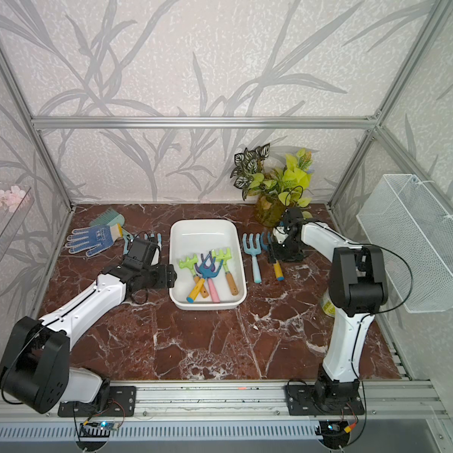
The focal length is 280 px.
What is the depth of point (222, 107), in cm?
94.7
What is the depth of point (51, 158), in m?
1.068
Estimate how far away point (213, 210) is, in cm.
120.6
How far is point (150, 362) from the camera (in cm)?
82.0
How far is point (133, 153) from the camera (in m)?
1.079
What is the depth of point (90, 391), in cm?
62.5
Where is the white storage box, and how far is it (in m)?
(191, 236), 1.111 m
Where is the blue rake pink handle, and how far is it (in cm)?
(207, 269), 99.7 cm
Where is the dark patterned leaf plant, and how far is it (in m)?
(247, 163), 1.055 m
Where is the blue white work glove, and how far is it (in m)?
(92, 240), 1.100 m
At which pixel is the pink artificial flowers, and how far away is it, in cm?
(15, 199), 76.6 cm
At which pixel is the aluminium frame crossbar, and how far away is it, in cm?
(41, 124), 95.1 cm
